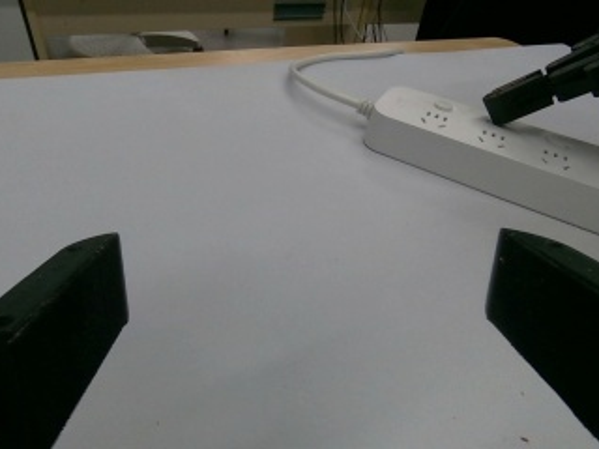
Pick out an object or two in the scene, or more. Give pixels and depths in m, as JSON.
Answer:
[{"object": "strip", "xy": [523, 159], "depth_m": 0.285}]

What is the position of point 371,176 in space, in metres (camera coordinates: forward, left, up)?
(0.299, -0.051, 0.034)

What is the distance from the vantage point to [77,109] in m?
0.314

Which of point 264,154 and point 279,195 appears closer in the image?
point 279,195

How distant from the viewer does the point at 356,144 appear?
0.331m

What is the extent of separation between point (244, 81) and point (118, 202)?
20.8cm

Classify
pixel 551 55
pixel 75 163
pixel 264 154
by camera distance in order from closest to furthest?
pixel 75 163, pixel 264 154, pixel 551 55

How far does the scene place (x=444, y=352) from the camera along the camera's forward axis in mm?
196

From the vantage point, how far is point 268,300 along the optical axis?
20.3 centimetres

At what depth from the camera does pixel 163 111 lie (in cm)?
32.9

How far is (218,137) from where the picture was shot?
1.019 feet

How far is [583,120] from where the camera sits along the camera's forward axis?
43.1 cm

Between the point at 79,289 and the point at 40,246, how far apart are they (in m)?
0.165

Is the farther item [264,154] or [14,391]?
[264,154]

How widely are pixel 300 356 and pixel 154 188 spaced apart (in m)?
0.144

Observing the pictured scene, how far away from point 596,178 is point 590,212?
0.072 feet

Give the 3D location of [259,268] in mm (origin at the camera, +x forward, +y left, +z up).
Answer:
(217, 22, -24)

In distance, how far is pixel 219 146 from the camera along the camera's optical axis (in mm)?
300
